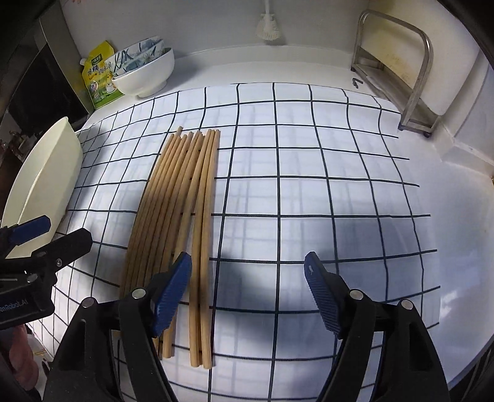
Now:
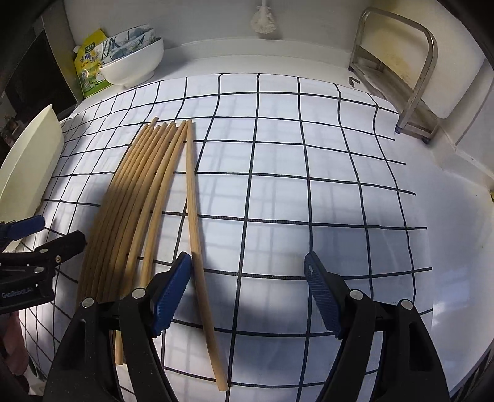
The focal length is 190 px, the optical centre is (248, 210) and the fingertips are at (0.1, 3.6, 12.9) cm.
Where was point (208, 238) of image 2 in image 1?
[247, 233]
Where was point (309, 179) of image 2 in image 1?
[328, 179]
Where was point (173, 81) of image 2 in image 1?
[192, 91]
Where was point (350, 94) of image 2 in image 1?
[356, 99]
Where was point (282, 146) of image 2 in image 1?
[302, 150]
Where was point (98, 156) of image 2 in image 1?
[125, 165]
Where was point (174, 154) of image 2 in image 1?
[206, 161]
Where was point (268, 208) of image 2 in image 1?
[297, 205]
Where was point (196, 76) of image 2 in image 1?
[214, 86]
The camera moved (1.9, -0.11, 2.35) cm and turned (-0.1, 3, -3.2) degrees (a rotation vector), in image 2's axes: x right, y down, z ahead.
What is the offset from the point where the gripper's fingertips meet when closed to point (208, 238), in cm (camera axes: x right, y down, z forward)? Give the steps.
Same point in image 1: (247, 233)
Lens distortion: small
Corrected for the turn = (247, 233) rotated by (0.1, -3, 3.2) degrees = (236, 232)
Parallax in x = 236 − 208 = 28 px
Pixels from centre = 236 − 248 = -12 px
Depth = (focal length × move right − pixels from centre × move ahead) / parallax = (190 × 1.9 − (-12) × 2.35) / 28 = (361 − (-28.2)) / 28 = 389.2 / 28 = 13.9 cm
Right of the camera = (x − centre x) × depth / focal length = (208 − 248) × 13.9 / 190 = -2.9 cm
Down from the camera = (y − centre y) × depth / focal length = (238 − 210) × 13.9 / 190 = 2.0 cm
From the fingertips = (right, down, depth) − fingertips = (-2.9, 2.0, 13.9) − (0.1, 3.6, 12.9) = (-3.0, -1.6, 1.0) cm
Between the fingers? maybe
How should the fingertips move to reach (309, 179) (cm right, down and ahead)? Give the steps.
Same point in image 1: (328, 179)
Lens distortion: small
Corrected for the turn = (328, 179) rotated by (0.1, -3, 3.2) degrees = (318, 183)
Parallax in x = 318 − 309 = 9 px, too small to triangulate
Depth by eye ≈ 14.9 cm
Right of the camera ≈ 5.0 cm
Down from the camera ≈ -2.5 cm
From the fingertips = (right, down, depth) − fingertips = (5.0, -2.5, 14.9) − (0.1, 3.6, 12.9) = (4.9, -6.1, 2.0) cm
Between the fingers? no
